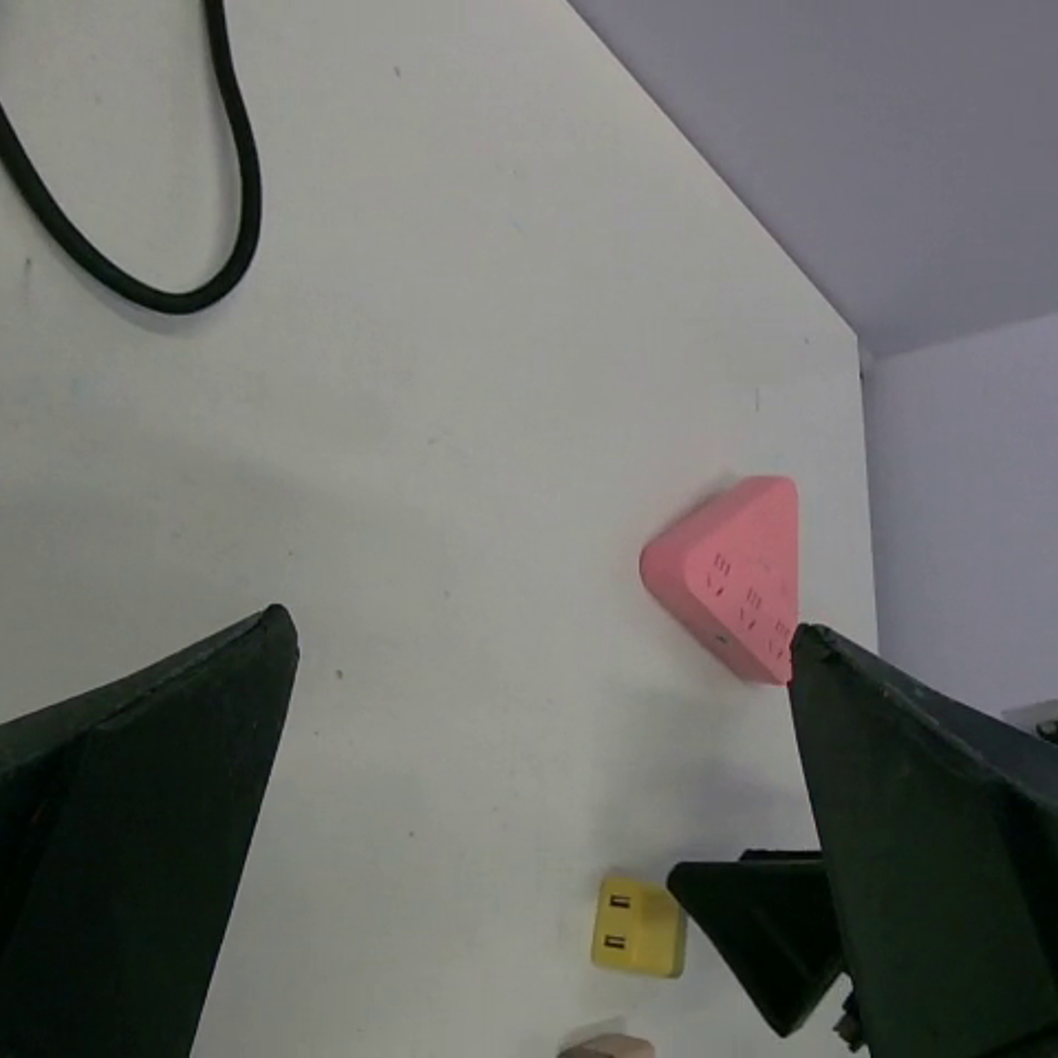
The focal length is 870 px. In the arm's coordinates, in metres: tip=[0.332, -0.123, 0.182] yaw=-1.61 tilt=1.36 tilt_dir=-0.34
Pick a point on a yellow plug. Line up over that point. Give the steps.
Yellow plug: pixel (638, 935)
Spot straight below the gripper: (82, 702)
Gap right in the image ≈ 0.260 m
Gap up in the image ≈ -0.080 m
Image right, in the arm's axes = (cos(yaw), sin(yaw)) = (cos(-1.61), sin(-1.61)) = (-0.039, -0.999)
Image up, in the arm's axes = (-sin(yaw), cos(yaw)) = (0.999, -0.039)
Move = gap right × image right + gap up × image up = 0.260 × (-0.039, -0.999) + (-0.080) × (0.999, -0.039) = (-0.090, -0.257) m
Goal = tip + move = (0.332, -0.123) + (-0.090, -0.257) = (0.242, -0.380) m
Length of the move = √((-0.090)² + (-0.257)²) = 0.272 m
Already lined up (within 0.02 m)? 0.272 ≥ 0.02, so no
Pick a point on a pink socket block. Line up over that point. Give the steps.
Pink socket block: pixel (721, 567)
Spot straight below the gripper: (82, 702)
Gap right in the image ≈ 0.318 m
Gap up in the image ≈ 0.112 m
Image right, in the arm's axes = (cos(yaw), sin(yaw)) = (cos(-1.61), sin(-1.61)) = (-0.039, -0.999)
Image up, in the arm's axes = (-sin(yaw), cos(yaw)) = (0.999, -0.039)
Move = gap right × image right + gap up × image up = 0.318 × (-0.039, -0.999) + 0.112 × (0.999, -0.039) = (0.099, -0.322) m
Goal = tip + move = (0.332, -0.123) + (0.099, -0.322) = (0.431, -0.445) m
Length of the move = √(0.099² + (-0.322)²) = 0.337 m
Already lined up (within 0.02 m)? 0.337 ≥ 0.02, so no
